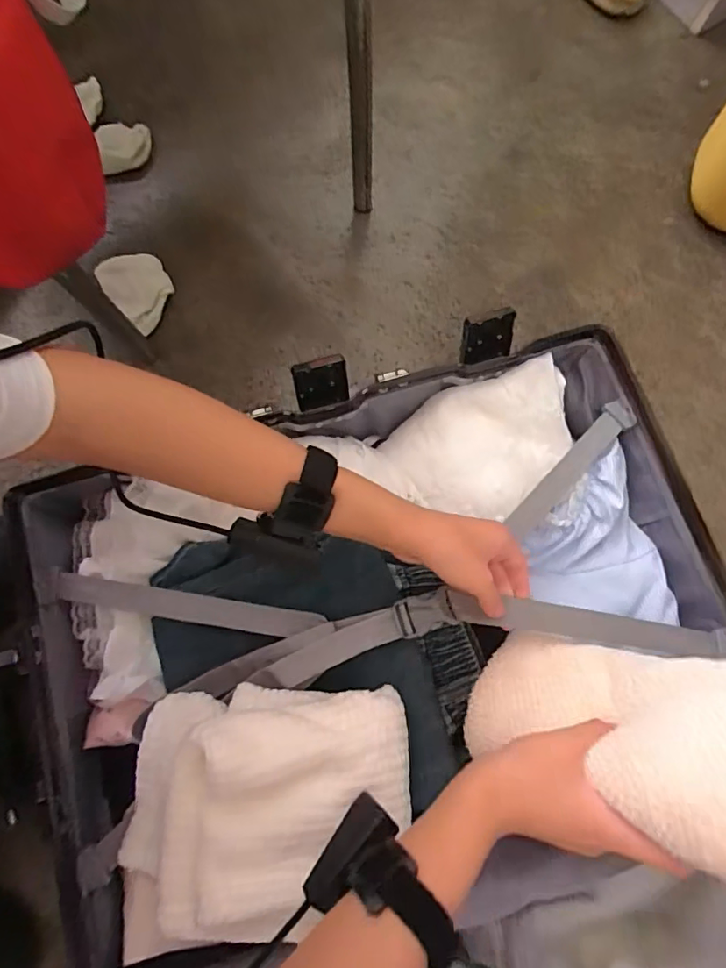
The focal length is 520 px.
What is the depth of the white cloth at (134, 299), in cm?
66.2
